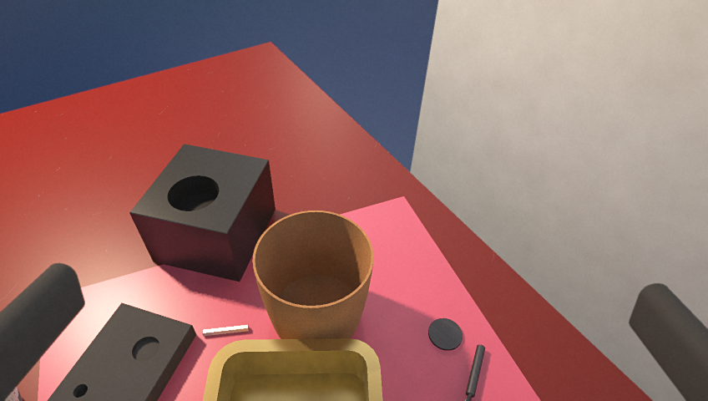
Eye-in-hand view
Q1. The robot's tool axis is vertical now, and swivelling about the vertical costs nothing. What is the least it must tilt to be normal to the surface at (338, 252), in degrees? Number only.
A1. 85

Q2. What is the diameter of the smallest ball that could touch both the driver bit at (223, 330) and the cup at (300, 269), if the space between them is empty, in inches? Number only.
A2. 0.6

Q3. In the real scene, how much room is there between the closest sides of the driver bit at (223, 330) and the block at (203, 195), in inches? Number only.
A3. 1.5

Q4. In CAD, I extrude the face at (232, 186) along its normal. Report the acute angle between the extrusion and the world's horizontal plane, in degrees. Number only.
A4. 90

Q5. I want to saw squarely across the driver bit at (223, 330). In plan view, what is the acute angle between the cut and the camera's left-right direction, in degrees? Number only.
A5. 80

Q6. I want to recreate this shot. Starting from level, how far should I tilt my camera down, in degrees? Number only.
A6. 46

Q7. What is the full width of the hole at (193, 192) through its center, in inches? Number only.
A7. 1.4

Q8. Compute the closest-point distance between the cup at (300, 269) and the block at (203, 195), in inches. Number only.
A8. 1.1

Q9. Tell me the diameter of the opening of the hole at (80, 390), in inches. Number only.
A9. 0.3

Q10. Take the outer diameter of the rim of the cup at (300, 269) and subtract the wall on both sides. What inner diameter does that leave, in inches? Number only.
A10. 2.8

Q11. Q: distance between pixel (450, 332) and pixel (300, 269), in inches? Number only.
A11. 4.6

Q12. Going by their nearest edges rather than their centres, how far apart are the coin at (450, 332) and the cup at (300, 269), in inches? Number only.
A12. 1.9

